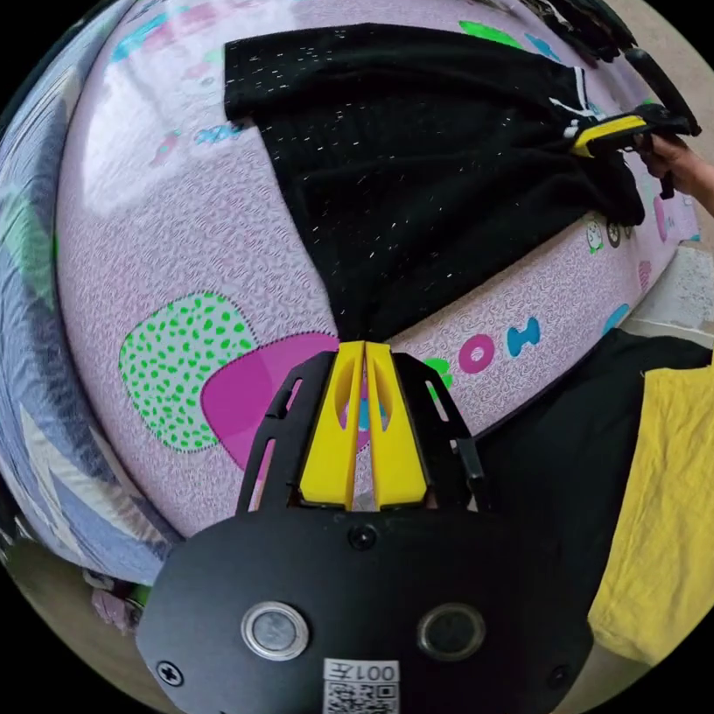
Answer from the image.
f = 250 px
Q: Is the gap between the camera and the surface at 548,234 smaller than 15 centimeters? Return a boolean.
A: false
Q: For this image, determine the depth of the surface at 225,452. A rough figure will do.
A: About 21 centimeters from the camera.
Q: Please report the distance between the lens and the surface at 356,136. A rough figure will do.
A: Close to 16 centimeters.
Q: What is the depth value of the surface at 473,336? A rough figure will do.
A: Roughly 23 centimeters from the viewpoint.
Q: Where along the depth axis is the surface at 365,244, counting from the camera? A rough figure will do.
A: Its depth is about 18 centimeters.
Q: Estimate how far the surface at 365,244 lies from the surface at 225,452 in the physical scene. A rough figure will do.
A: Estimated: 22 centimeters.
